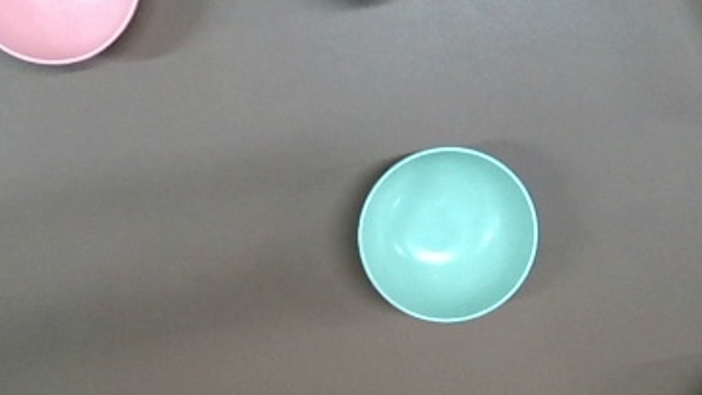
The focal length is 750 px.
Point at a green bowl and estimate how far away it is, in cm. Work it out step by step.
Position in the image: (449, 221)
Edge pixels: (358, 235), (536, 235)
Size in pixels = 536 − 358 = 178 px
Physical size ≈ 14.1 cm
Depth = focal length × physical size / size in pixels = 750 × 14.1 / 178 = 59.4 cm
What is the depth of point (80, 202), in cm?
60.9
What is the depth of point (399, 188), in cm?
60.2
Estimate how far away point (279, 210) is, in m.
0.611
